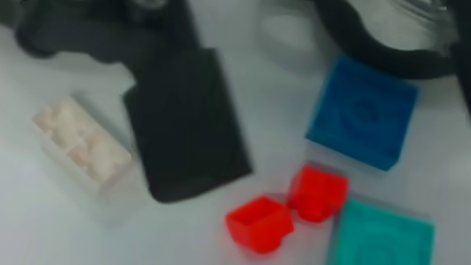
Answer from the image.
I need the width of the blue block at (366,106). Round it. Say it as you would aloud. Answer: Three centimetres
How much distance separates the camera from the blue block at (366,106)? Round it. Say it as you would aloud. Answer: Twenty-four centimetres
